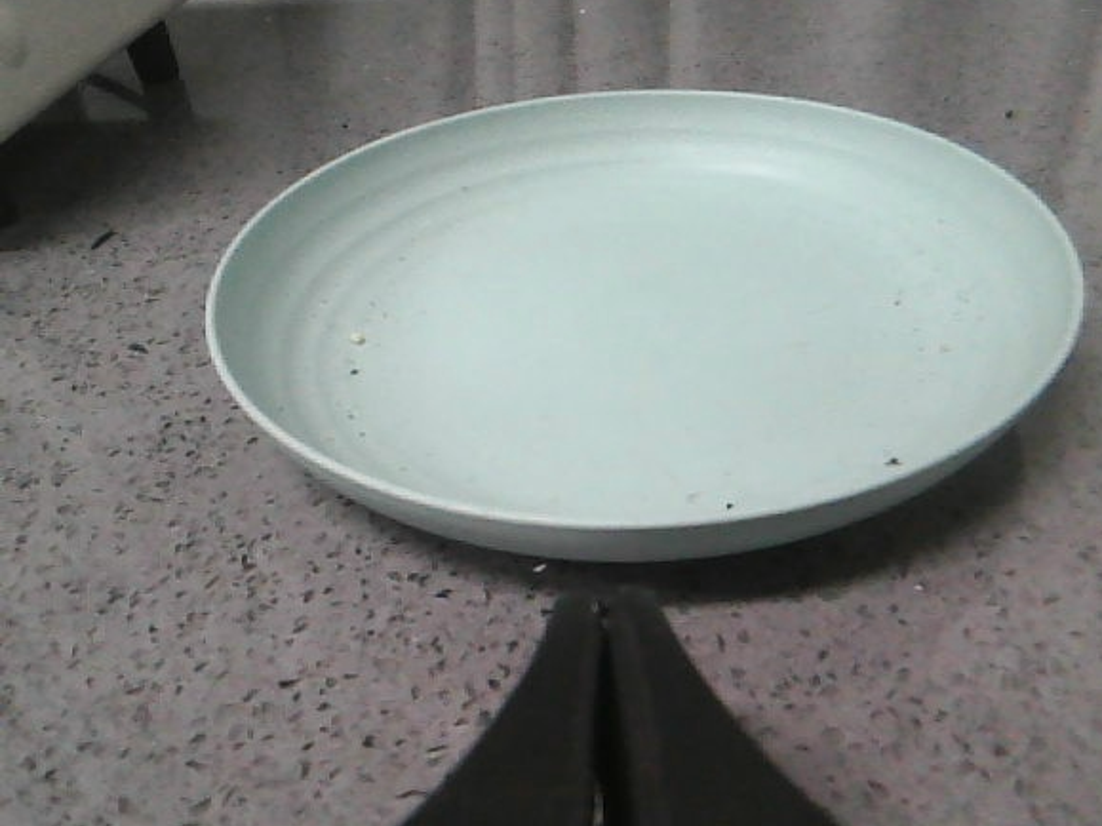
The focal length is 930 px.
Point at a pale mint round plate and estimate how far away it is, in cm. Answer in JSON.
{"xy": [644, 324], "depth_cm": 24.1}
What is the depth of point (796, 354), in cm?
22.6
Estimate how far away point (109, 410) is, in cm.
22.6
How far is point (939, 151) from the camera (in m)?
0.262
